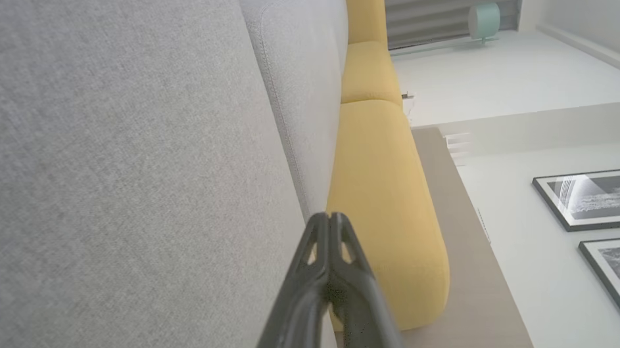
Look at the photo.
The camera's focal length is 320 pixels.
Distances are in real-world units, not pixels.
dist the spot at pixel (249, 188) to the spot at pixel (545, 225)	1.71 metres
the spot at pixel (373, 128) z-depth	1.41 metres
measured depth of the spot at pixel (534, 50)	2.77 metres
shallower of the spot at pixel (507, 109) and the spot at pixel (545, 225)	the spot at pixel (545, 225)
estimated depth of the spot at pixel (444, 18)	3.42 metres
